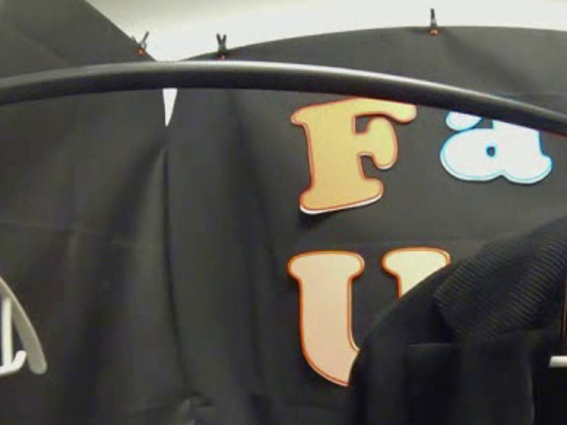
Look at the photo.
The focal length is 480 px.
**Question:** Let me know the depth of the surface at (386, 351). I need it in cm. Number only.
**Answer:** 31.5

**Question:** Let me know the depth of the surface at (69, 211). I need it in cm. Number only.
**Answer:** 75.4

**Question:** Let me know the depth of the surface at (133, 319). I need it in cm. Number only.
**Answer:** 85.4

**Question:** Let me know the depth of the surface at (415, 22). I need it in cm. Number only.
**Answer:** 131.6

